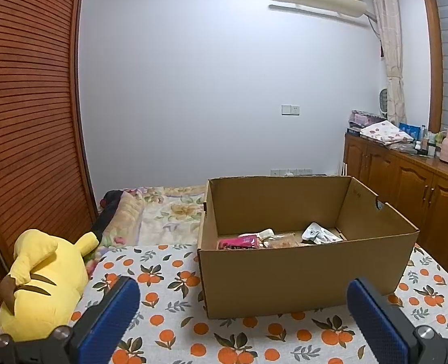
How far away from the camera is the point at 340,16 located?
1822mm

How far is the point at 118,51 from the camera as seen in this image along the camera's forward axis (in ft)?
5.931

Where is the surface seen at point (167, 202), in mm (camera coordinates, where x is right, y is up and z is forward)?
(-306, -110, 1321)

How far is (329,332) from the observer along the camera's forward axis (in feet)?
0.871

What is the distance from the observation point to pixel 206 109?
6.773 ft

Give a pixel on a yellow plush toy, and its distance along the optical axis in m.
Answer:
(40, 283), 0.429 m

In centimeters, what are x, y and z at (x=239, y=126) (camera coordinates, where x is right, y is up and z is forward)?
(12.7, 48.9, 213.9)

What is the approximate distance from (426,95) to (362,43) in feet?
2.809

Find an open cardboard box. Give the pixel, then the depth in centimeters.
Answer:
[303,274], 27.6 centimeters

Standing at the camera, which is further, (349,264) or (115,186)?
(115,186)

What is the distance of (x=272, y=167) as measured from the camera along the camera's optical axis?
7.537ft

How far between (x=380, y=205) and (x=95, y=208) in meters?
1.330

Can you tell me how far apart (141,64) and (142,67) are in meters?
0.033

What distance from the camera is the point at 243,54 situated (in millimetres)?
1924

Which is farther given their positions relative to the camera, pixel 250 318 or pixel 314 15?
pixel 314 15

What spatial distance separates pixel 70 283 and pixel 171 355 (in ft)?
1.406

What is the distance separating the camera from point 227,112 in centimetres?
208.9

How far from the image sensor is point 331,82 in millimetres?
2045

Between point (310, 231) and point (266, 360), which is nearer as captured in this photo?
point (266, 360)

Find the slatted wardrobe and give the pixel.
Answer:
(3,120)
